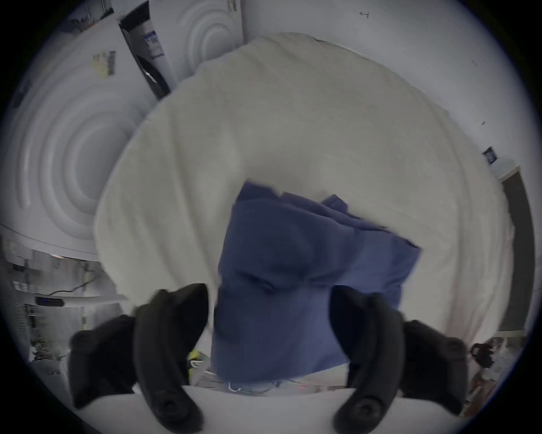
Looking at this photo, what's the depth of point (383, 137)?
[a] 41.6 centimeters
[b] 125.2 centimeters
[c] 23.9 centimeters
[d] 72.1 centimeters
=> [c] 23.9 centimeters
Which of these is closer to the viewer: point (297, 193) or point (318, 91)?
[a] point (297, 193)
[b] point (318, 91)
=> [a] point (297, 193)
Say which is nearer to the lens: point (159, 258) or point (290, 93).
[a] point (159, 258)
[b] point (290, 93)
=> [a] point (159, 258)
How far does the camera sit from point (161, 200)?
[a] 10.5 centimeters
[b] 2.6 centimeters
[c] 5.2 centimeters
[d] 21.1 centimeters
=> [d] 21.1 centimeters
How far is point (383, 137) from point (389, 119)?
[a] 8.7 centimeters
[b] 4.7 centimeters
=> [a] 8.7 centimeters
